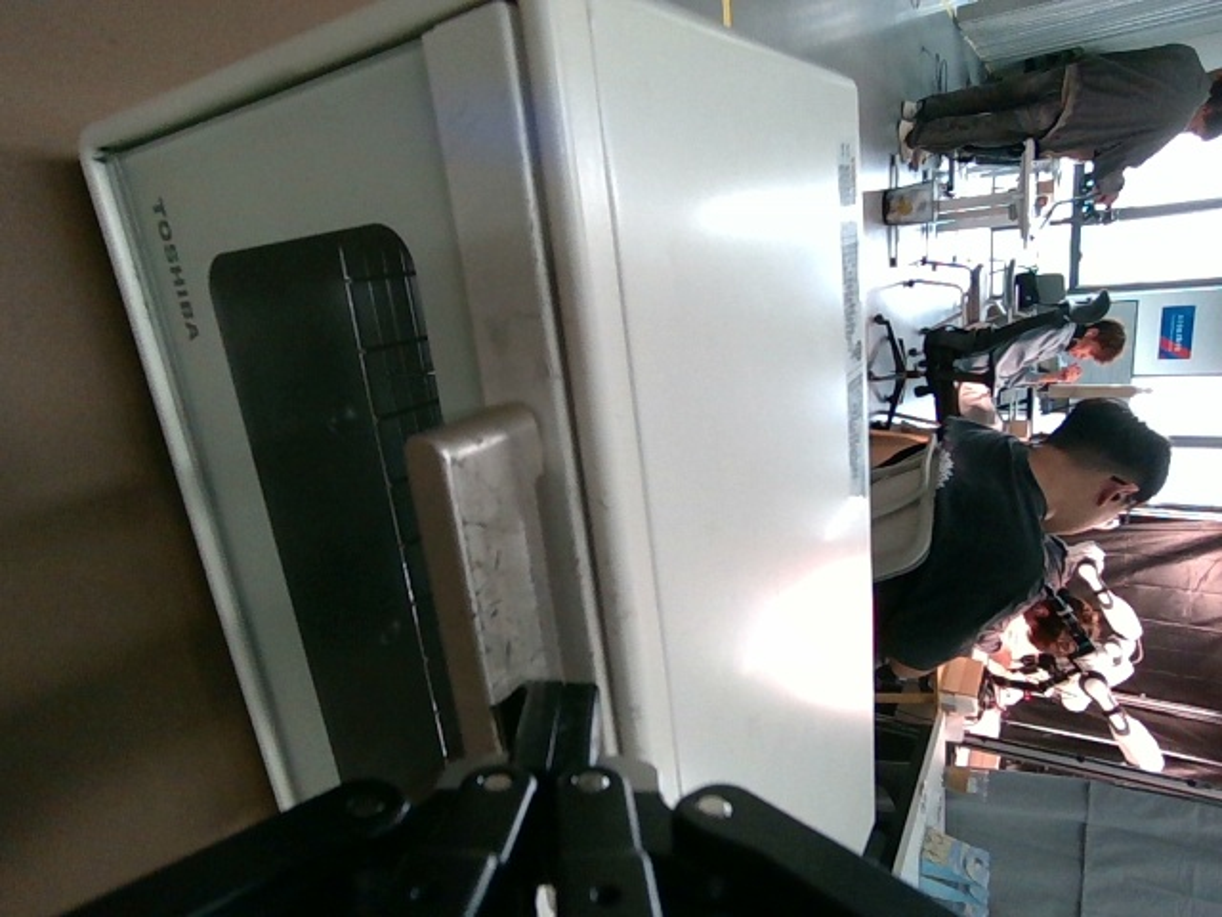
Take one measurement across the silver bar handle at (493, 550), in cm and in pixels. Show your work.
True span ≈ 5.7 cm
Edges: (468, 418), (519, 686)
Span in the image = √((519 − 468)² + (686 − 418)²) = 273 px
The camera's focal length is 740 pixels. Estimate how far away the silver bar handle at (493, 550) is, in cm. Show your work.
Distance from the camera = focal length × true span / span in the image = 740 × 5.7 / 273 = 15.5 cm
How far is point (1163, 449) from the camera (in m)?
1.335
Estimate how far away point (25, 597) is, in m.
0.240
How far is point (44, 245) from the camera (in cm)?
24.0
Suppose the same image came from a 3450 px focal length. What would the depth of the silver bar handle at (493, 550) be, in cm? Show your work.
Distance from the camera = focal length × true span / span in the image = 3450 × 5.7 / 273 = 72.0 cm
